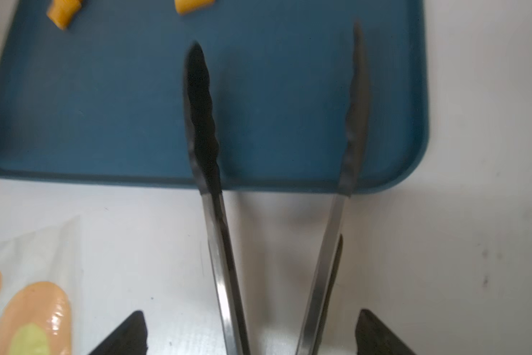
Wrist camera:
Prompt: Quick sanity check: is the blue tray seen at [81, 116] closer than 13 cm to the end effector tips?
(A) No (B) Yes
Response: A

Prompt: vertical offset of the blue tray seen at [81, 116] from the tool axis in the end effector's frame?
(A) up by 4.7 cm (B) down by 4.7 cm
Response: A

